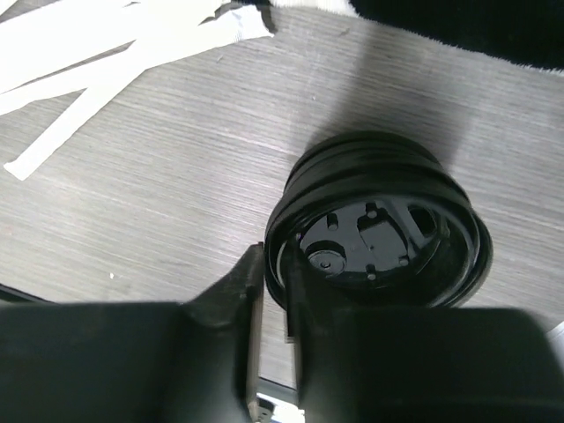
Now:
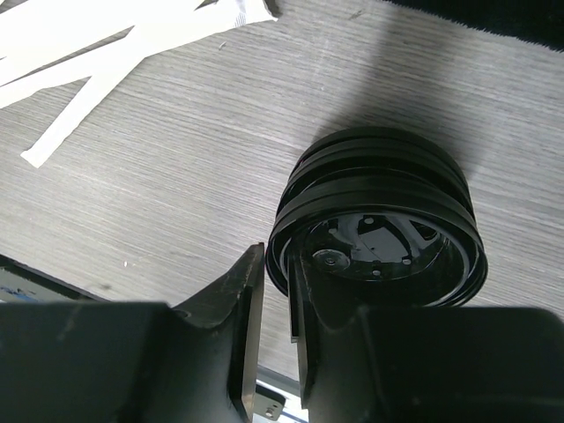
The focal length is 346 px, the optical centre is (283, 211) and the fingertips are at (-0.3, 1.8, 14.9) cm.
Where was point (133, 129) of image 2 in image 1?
[127, 139]
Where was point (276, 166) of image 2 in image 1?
[269, 171]
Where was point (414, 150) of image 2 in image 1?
[400, 150]
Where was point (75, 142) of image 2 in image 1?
[65, 153]
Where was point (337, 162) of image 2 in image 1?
[332, 163]
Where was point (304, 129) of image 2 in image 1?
[297, 135]
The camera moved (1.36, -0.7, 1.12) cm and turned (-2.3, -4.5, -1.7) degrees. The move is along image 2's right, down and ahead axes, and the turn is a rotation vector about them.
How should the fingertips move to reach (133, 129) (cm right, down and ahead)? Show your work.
Same point in image 1: (127, 139)
Lens distortion: small
Corrected for the turn = (127, 139) rotated by (2.3, 4.5, 1.7) degrees = (160, 123)
Parallax in x = 160 - 133 = 27 px
Pixels from centre = 160 - 283 = -123 px
Depth = (focal length * move right - pixels from centre * move ahead) / parallax = (346 * 1.36 - (-123) * 1.12) / 27 = (470.56 - (-137.76)) / 27 = 608.32 / 27 = 22.5 cm
Right of the camera = (x - centre x) * depth / focal length = (133 - 283) * 22.5 / 346 = -9.8 cm
Down from the camera = (y - centre y) * depth / focal length = (129 - 211) * 22.5 / 346 = -5.3 cm
Offset = (right, down, depth) - fingertips = (-9.8, -5.3, 22.5) - (-0.3, 1.8, 14.9) = (-9.5, -7.1, 7.6) cm
Would the fingertips close on that exact spot? no
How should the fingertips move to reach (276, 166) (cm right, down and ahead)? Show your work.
Same point in image 1: (269, 171)
Lens distortion: small
Corrected for the turn = (269, 171) rotated by (2.3, 4.5, 1.7) degrees = (298, 157)
Parallax in x = 298 - 276 = 22 px
Pixels from centre = 298 - 283 = 15 px
Depth = (focal length * move right - pixels from centre * move ahead) / parallax = (346 * 1.36 - 15 * 1.12) / 22 = (470.56 - 16.8) / 22 = 453.76 / 22 = 20.6 cm
Right of the camera = (x - centre x) * depth / focal length = (276 - 283) * 20.6 / 346 = -0.4 cm
Down from the camera = (y - centre y) * depth / focal length = (166 - 211) * 20.6 / 346 = -2.7 cm
Offset = (right, down, depth) - fingertips = (-0.4, -2.7, 20.6) - (-0.3, 1.8, 14.9) = (-0.1, -4.5, 5.7) cm
Would the fingertips close on that exact spot? no
